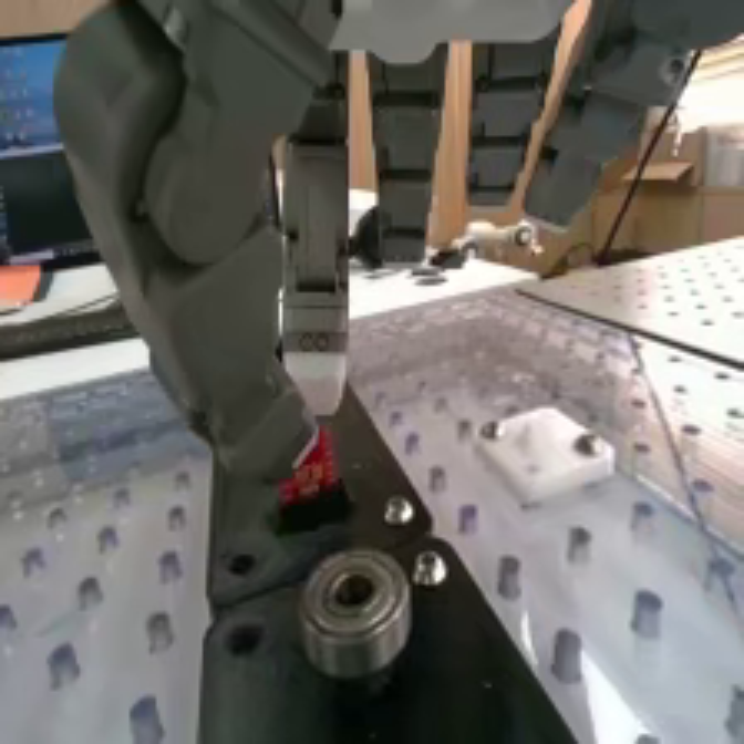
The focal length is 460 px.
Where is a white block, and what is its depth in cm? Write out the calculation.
Position in the image: (553, 453)
Endpoints: (497, 469), (593, 433)
Apparent size = sqrt((593 - 497)^2 + (469 - 433)^2) = 103 px
Actual size ≈ 3.7 cm
Depth = focal length * actual size / apparent size = 460 * 3.7 / 103 = 16.5 cm
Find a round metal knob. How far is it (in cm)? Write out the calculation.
Position in the image: (357, 612)
Endpoints: (300, 614), (410, 614)
Apparent size = 410 - 300 = 110 px
Actual size ≈ 2.3 cm
Depth = focal length * actual size / apparent size = 460 * 2.3 / 110 = 9.6 cm
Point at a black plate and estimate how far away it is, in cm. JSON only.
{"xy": [440, 665], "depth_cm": 9.8}
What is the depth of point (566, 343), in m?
0.28
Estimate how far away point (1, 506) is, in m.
0.20
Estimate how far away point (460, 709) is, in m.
0.09
